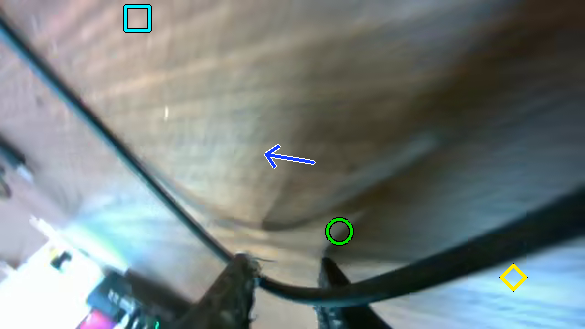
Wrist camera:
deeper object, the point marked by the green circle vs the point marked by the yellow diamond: the point marked by the green circle
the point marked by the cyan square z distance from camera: 65 millimeters
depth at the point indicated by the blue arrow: 76 millimeters
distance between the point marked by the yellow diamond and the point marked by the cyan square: 99 millimeters
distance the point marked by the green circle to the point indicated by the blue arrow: 30 millimeters
